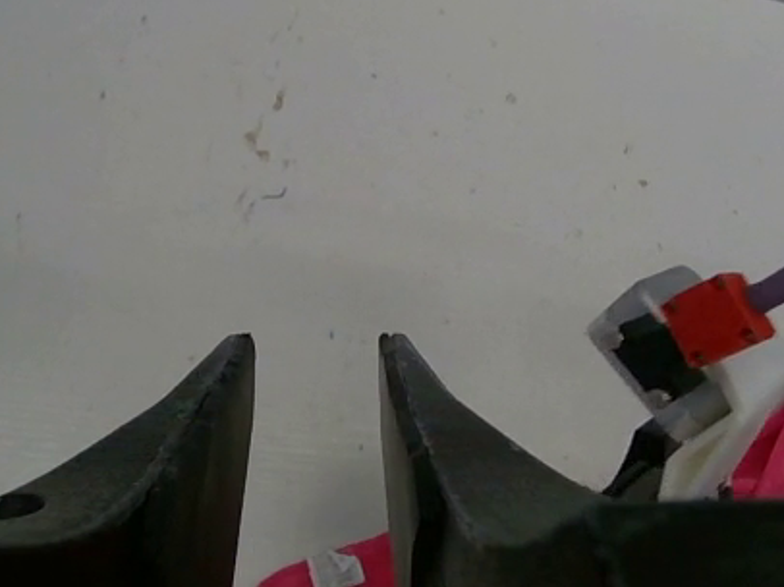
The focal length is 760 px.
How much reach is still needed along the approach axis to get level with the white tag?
1.5 inches
